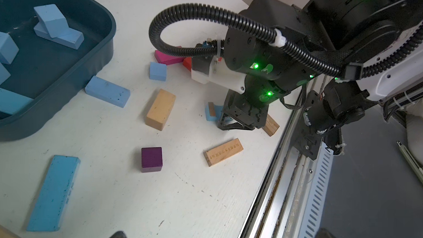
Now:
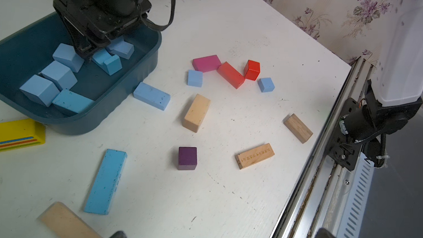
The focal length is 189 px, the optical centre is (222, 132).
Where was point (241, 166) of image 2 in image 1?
[209, 163]
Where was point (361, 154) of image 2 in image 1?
[322, 144]
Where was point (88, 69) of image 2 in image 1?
[25, 59]
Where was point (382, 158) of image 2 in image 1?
[340, 147]
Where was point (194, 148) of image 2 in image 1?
[159, 148]
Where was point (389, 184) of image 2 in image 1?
[345, 169]
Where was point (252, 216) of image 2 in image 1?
[222, 212]
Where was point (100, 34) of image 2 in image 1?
moved
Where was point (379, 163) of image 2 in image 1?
[337, 151]
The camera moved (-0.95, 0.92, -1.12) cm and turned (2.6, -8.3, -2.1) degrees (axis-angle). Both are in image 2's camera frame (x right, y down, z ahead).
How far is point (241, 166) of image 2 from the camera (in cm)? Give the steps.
In image 1: (209, 163)
Lens distortion: small
With the camera's turn undone = (209, 163) rotated by (-2.6, 8.3, 2.1) degrees = (235, 172)
Disparity in x = 235 - 241 = -6 px, too small to triangulate
Depth by eye ~ 34.4 cm
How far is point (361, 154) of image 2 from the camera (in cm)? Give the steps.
In image 1: (322, 144)
Lens distortion: small
With the camera's turn undone = (322, 144) rotated by (-2.6, 8.3, 2.1) degrees = (360, 159)
Disparity in y = 159 - 154 = 5 px, too small to triangulate
Depth by eye ~ 44.0 cm
